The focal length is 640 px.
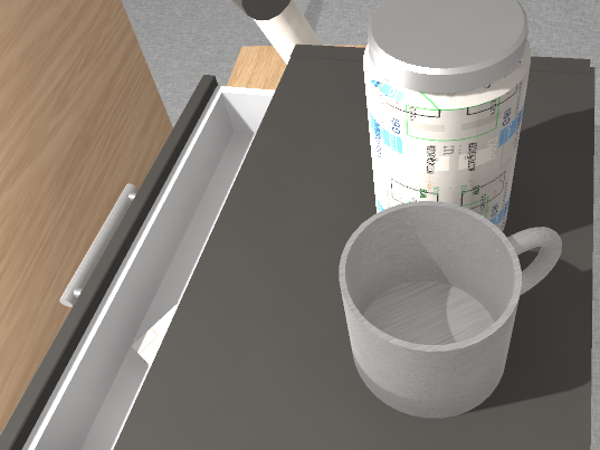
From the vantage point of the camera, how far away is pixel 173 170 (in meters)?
0.530

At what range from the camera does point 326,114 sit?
1.639 ft

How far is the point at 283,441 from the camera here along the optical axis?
0.350m

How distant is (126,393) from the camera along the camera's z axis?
47.1cm

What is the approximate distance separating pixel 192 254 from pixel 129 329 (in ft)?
0.279

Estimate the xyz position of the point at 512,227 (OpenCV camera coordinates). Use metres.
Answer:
(0.134, 0.001, 0.412)

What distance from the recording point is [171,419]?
36.7 cm

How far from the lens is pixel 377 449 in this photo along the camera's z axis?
1.120 feet

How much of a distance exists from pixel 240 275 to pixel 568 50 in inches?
84.99

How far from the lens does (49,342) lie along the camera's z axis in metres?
1.139

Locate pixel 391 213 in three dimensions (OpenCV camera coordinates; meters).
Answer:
(0.048, -0.006, 0.337)

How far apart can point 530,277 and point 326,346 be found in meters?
0.120

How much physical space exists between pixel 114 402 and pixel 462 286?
0.261 m

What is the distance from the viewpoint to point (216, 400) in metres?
0.370

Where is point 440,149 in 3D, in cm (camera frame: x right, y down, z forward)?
(6.9, -3.8, 31.8)

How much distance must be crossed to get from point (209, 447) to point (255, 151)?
221 millimetres

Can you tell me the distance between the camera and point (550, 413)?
34.0 cm
